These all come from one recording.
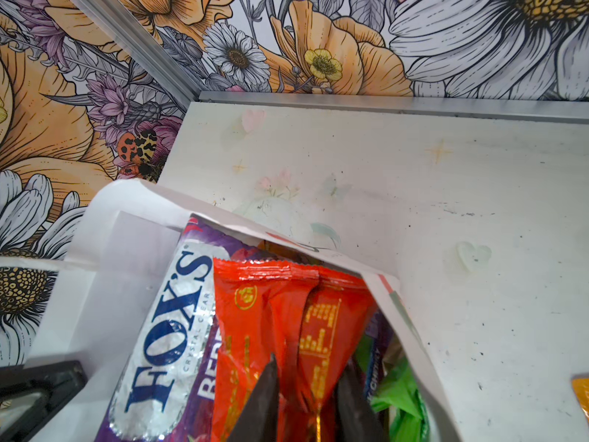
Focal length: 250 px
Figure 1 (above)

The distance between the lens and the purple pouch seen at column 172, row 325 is 127 mm.
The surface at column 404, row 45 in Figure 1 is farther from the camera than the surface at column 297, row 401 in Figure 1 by 244 mm.
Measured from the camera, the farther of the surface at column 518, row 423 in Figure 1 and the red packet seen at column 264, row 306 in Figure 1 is the surface at column 518, row 423 in Figure 1.
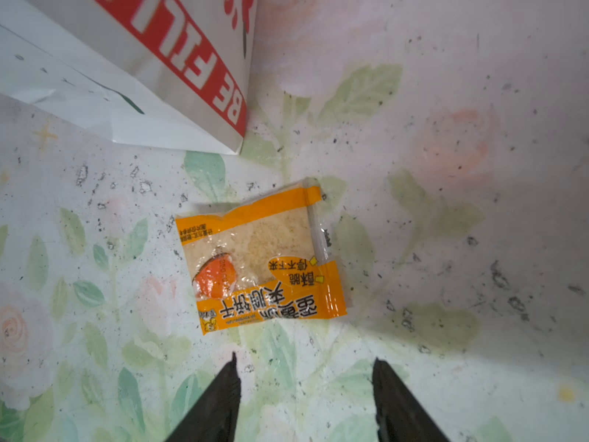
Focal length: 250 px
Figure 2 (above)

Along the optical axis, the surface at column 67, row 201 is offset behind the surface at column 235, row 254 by 74 mm.
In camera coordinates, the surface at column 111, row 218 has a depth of 211 mm.
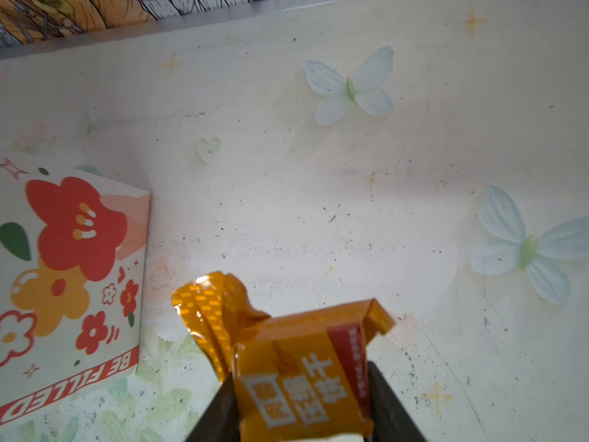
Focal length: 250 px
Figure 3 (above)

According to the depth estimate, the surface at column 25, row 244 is 182 mm from the camera.
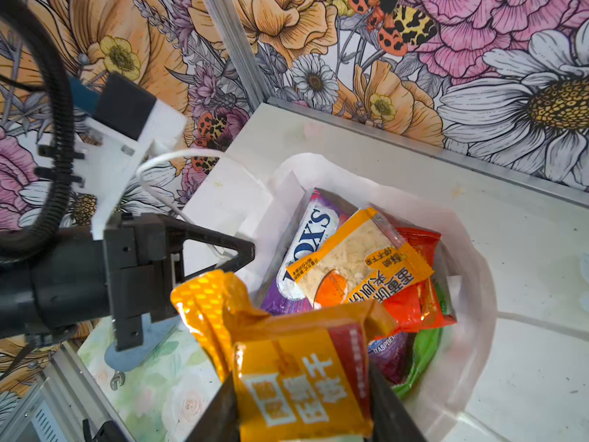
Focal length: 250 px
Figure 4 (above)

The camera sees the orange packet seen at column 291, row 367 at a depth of 68 mm.
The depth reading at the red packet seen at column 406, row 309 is 187 mm.
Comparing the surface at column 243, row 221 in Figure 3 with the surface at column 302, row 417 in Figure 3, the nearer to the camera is the surface at column 302, row 417 in Figure 3.
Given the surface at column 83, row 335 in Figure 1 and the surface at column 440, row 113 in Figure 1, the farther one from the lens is the surface at column 440, row 113 in Figure 1.
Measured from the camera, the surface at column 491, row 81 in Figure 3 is 261 mm away.
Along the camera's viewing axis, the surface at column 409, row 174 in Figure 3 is 262 mm out.
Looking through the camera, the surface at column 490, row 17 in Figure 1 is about 261 mm away.
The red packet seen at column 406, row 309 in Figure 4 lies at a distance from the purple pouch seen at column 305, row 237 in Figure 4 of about 106 mm.
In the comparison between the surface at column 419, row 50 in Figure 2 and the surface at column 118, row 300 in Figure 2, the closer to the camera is the surface at column 419, row 50 in Figure 2.
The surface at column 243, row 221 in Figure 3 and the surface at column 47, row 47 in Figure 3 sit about 458 mm from each other.
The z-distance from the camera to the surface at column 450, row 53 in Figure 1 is 311 mm.
